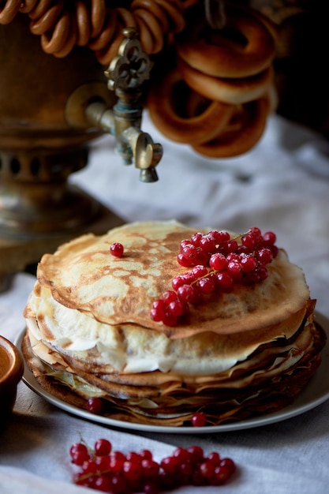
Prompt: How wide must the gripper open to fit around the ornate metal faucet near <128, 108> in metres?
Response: 0.047 m

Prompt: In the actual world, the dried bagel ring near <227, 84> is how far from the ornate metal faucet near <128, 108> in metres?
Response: 0.109 m

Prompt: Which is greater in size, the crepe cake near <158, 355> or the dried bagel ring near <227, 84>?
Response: the crepe cake

